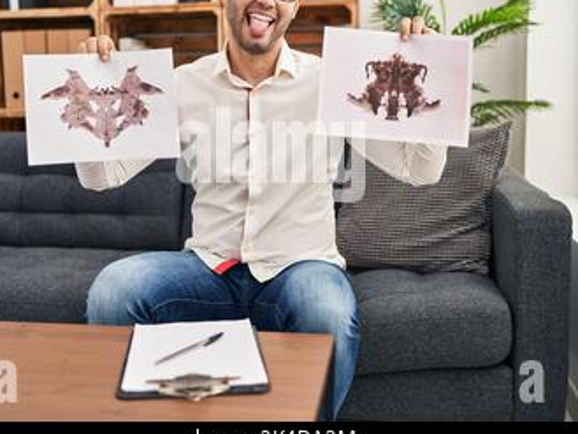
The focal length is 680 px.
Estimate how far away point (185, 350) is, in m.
1.07
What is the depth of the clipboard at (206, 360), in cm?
95.0
